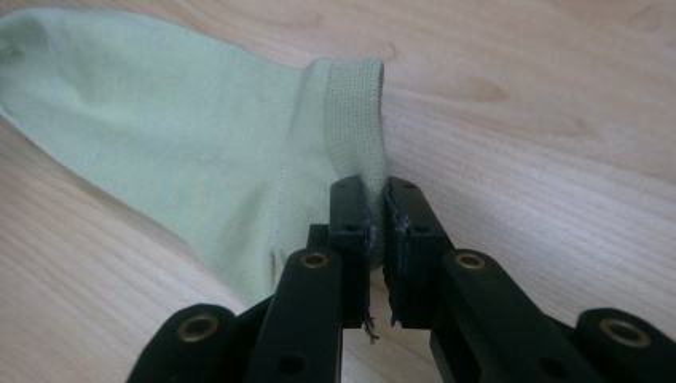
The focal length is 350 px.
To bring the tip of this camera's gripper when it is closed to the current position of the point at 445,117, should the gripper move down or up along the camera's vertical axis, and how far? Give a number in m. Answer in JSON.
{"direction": "up", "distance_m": 0.038}

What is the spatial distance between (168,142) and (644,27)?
0.213 m

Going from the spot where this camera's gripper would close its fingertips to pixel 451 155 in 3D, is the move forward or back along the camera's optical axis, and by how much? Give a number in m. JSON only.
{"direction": "forward", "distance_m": 0.032}

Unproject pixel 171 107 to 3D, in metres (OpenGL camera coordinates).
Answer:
(-0.075, 0.038, -0.157)

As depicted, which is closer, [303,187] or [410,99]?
[303,187]

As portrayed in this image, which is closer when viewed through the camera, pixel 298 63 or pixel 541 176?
pixel 541 176

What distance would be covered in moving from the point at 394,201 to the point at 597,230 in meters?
0.093

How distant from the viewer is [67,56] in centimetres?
16.6

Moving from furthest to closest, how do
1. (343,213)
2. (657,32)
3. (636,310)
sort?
(657,32), (636,310), (343,213)

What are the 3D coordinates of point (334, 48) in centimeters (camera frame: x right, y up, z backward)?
(-0.2, 6.8, -16.5)

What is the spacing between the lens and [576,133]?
14.0 cm

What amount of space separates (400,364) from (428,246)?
0.074 metres

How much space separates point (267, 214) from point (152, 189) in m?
0.057

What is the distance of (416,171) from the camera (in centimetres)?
14.5

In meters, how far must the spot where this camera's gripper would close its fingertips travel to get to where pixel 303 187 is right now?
0.027

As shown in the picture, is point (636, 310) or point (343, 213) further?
point (636, 310)

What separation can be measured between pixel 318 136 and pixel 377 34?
0.234 feet

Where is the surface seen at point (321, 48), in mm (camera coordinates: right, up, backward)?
(-8, 68, -166)

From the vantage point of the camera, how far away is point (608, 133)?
0.456 feet

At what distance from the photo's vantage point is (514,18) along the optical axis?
157 mm

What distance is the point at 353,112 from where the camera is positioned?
0.106 meters

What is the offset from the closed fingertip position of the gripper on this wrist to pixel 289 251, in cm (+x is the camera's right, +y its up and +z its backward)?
(-2.6, -1.5, -1.2)

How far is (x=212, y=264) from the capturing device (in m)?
0.136

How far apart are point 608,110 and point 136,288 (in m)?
0.211

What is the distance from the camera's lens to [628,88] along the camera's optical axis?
14.2 centimetres

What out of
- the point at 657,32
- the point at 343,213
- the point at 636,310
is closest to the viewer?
the point at 343,213

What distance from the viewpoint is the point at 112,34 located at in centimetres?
16.1
